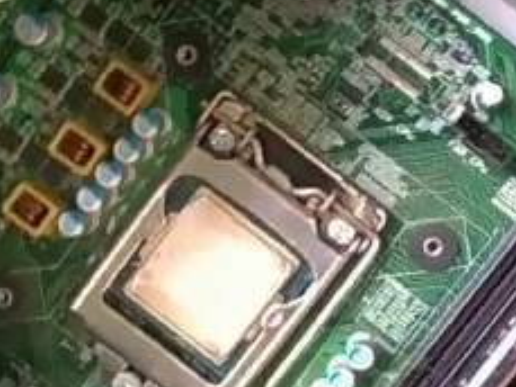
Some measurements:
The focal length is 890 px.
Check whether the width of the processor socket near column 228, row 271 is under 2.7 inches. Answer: Yes
